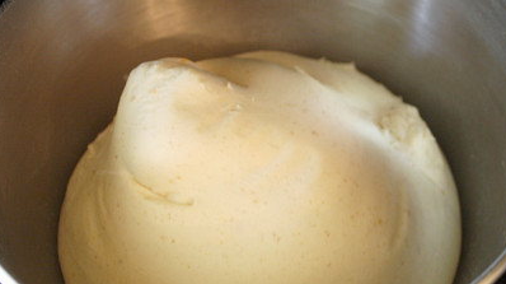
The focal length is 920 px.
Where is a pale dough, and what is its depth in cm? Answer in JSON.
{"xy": [257, 212], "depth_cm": 37.9}
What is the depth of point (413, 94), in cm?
44.4
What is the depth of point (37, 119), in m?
0.402
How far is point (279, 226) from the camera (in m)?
0.378
